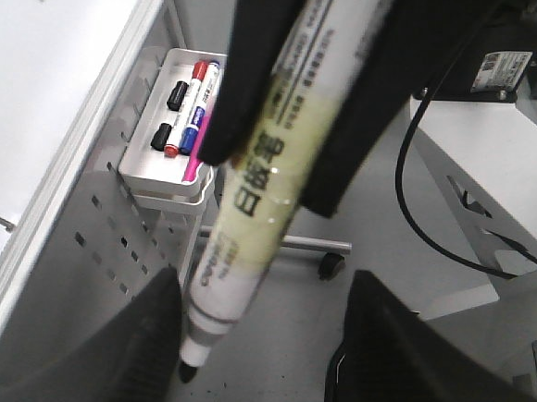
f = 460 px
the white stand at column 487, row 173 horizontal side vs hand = right
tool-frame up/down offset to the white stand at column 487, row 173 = 85 millimeters down
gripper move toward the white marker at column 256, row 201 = 2 millimeters left, 32 millimeters up, 9 millimeters back
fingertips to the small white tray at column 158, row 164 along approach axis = 386 millimeters
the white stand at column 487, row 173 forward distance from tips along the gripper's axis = 316 millimeters
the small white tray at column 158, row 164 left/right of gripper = left
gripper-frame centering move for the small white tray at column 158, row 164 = 114 millimeters left, 100 millimeters down
